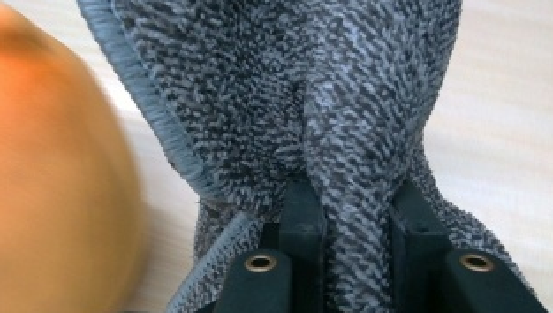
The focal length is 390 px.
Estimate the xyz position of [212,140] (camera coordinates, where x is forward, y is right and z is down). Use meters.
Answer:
(0.091, -0.014, -0.004)

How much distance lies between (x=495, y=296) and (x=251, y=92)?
0.065 meters

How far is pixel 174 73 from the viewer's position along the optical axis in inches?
3.35

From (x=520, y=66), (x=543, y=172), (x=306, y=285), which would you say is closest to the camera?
(x=306, y=285)

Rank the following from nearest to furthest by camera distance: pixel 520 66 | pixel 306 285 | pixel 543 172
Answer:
pixel 306 285 < pixel 543 172 < pixel 520 66

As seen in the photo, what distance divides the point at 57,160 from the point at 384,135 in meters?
0.125

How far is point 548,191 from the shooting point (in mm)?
230

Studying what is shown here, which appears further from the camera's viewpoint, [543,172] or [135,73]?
[543,172]

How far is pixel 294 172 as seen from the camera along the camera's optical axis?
0.096 meters

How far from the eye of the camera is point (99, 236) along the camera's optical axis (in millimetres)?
165

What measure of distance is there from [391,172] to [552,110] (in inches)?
10.11

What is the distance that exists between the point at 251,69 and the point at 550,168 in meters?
0.241

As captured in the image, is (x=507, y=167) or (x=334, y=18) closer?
(x=334, y=18)

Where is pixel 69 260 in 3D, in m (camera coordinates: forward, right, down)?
(0.156, -0.080, 0.041)

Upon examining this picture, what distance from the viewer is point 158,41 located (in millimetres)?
83

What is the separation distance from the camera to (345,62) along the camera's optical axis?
0.261 feet

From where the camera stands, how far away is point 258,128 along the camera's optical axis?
94mm

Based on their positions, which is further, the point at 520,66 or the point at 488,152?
the point at 520,66

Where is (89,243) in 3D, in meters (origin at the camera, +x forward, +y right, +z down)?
(0.161, -0.075, 0.035)

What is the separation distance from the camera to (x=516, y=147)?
249 millimetres

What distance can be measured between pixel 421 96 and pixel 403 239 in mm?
31

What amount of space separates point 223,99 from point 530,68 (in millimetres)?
294

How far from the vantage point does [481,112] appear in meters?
0.266
